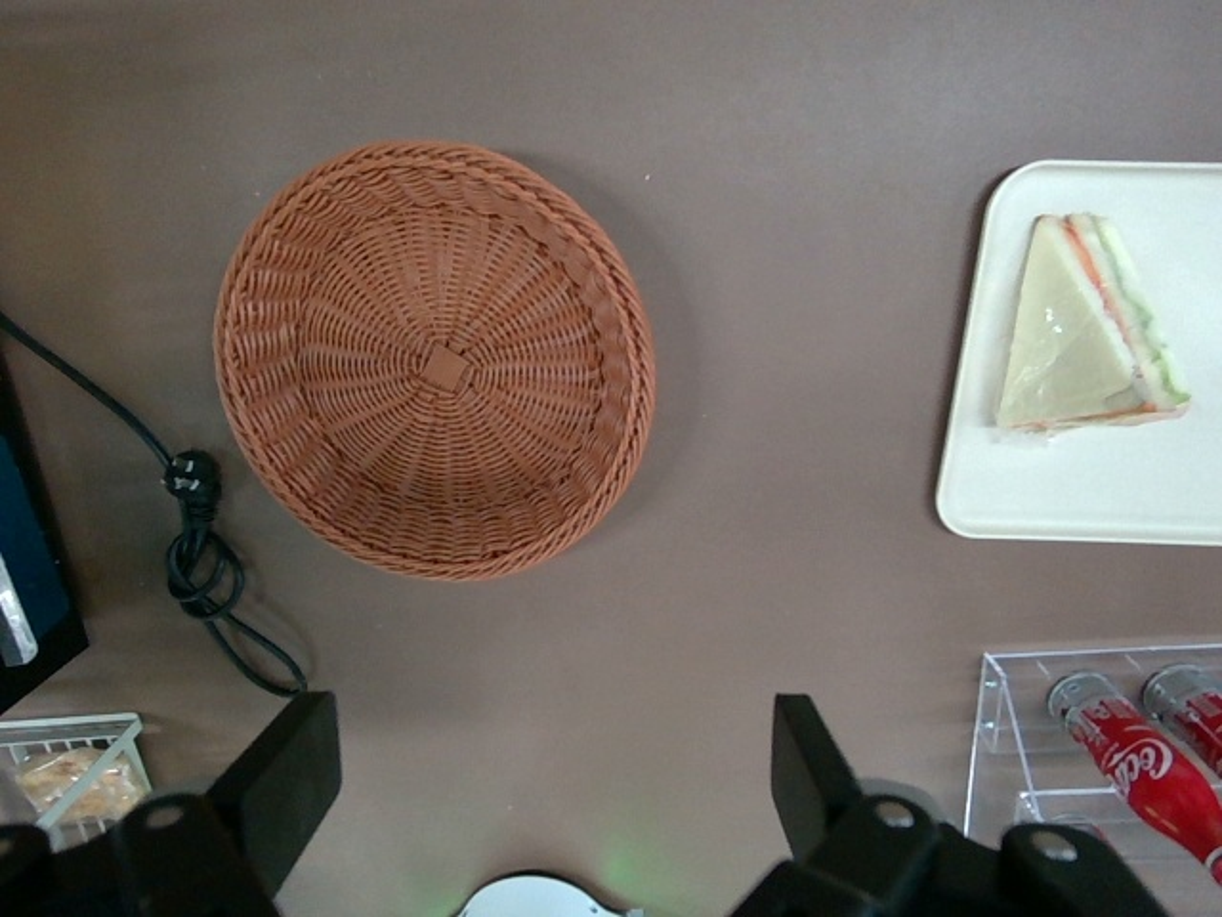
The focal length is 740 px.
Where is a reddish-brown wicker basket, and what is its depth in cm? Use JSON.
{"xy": [434, 348], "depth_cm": 51.7}
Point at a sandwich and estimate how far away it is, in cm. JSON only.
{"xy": [1093, 362], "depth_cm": 44.9}
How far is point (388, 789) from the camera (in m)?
0.674
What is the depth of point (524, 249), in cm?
49.6
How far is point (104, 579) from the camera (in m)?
0.611
